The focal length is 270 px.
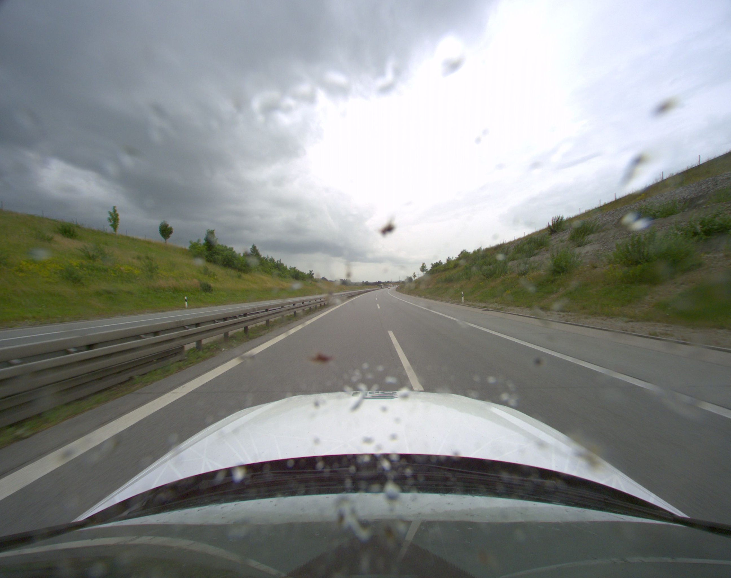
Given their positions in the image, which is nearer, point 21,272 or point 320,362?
point 320,362

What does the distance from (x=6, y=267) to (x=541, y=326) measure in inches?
1313

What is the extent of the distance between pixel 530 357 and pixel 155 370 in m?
7.43

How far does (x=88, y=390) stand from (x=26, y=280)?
24351 mm

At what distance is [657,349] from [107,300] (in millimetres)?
31693

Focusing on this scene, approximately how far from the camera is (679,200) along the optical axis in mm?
23272

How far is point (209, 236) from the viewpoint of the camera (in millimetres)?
57984

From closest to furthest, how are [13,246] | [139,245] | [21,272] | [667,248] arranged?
[667,248]
[21,272]
[13,246]
[139,245]

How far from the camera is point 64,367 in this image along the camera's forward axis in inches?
145

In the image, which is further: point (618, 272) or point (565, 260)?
point (565, 260)

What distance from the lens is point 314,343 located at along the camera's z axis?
7710 millimetres

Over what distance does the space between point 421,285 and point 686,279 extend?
67.7 m

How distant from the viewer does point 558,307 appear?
14.3 metres

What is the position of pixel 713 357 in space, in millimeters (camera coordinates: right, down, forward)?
(7397, 1484, 5907)

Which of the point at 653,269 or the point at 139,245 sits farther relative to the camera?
the point at 139,245

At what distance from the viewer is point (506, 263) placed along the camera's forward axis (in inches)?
1310

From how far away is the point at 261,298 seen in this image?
46.4 meters

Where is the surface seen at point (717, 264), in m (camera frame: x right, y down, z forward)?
(13.71, -0.89, 10.80)

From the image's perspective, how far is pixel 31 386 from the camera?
10.7 feet

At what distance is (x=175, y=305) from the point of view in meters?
26.8

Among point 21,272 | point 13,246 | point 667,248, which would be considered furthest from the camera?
point 13,246

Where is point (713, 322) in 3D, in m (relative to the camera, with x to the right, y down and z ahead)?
(10.15, 1.02, 8.10)

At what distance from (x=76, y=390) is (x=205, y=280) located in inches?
1704
